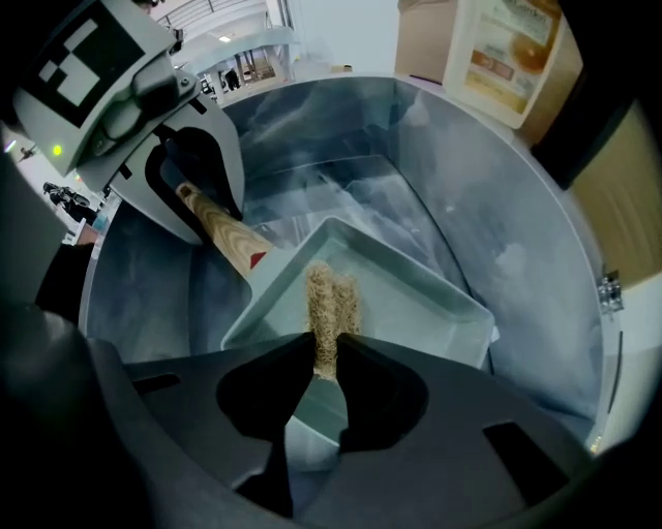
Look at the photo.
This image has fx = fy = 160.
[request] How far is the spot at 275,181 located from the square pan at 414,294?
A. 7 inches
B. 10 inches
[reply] B.
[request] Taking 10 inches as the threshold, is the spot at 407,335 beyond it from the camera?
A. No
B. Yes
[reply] A.
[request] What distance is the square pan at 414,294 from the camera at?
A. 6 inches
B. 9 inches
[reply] A.
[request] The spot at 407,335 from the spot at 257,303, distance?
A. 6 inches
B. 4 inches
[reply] A.
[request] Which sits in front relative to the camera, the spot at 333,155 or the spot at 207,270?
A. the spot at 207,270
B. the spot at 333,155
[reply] A.
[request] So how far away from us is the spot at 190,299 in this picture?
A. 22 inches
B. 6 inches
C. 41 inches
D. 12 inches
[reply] B.
